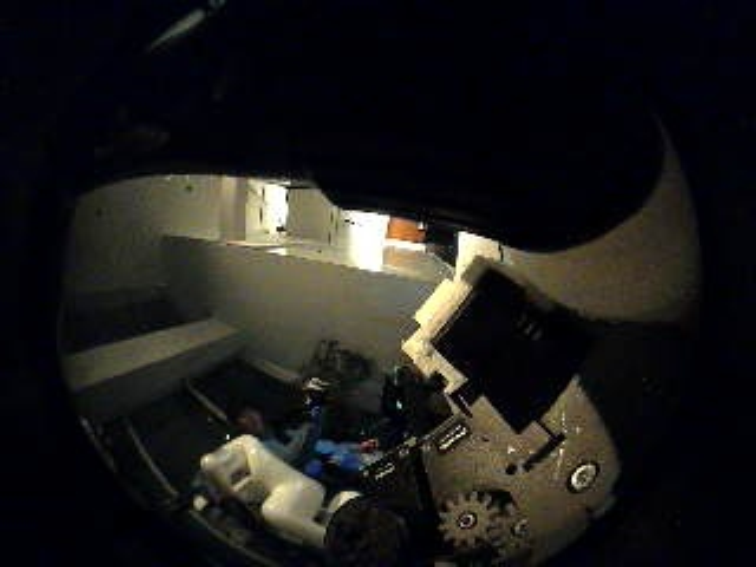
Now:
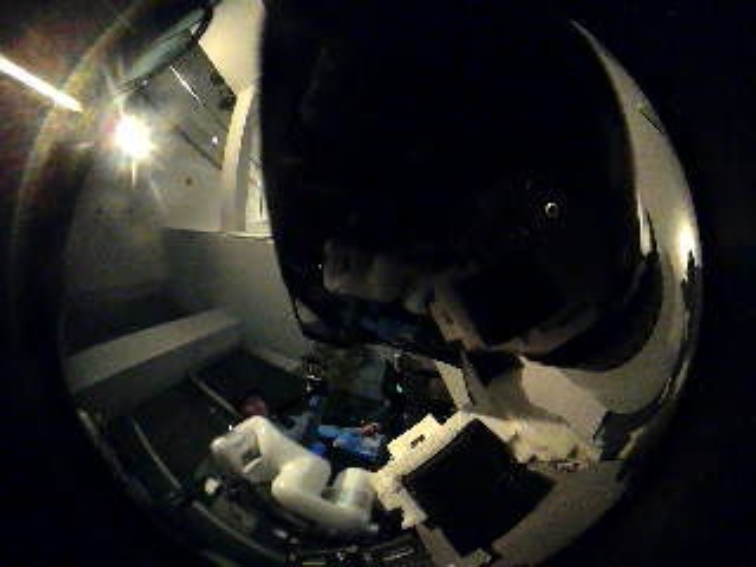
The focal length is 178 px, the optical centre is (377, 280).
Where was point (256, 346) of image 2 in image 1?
[255, 357]
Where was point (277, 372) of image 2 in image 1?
[276, 384]
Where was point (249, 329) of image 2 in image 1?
[248, 340]
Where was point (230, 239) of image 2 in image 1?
[230, 248]
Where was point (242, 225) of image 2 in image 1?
[242, 234]
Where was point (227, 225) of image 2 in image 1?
[227, 233]
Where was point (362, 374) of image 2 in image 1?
[362, 386]
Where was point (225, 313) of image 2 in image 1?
[225, 322]
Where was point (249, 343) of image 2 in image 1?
[248, 354]
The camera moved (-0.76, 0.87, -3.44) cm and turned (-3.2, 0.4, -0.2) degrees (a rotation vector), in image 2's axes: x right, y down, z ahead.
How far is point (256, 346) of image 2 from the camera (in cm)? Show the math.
In image 1: (255, 357)
Lens distortion: too large to triangulate
Estimated depth ~ 256.3 cm
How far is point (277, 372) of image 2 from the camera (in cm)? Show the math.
In image 1: (276, 384)
Lens distortion: too large to triangulate
Estimated depth ~ 233.0 cm
